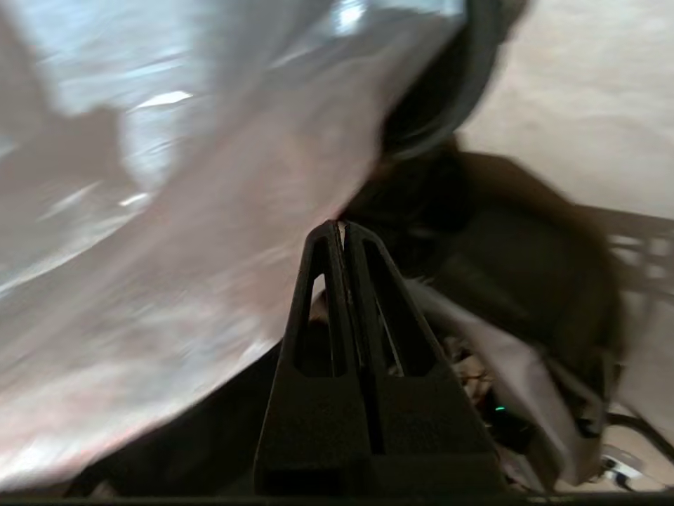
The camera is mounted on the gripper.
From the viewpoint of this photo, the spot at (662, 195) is 578 millimetres away.
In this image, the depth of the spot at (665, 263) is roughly 663 millimetres.
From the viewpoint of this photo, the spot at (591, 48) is 486 millimetres away.
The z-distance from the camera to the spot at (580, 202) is 664 millimetres.
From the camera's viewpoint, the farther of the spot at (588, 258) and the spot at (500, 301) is the spot at (588, 258).
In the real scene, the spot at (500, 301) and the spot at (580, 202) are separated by 229 millimetres, point to point.
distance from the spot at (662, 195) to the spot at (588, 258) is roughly 117 millimetres
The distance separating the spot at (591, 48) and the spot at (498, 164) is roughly 223 millimetres.
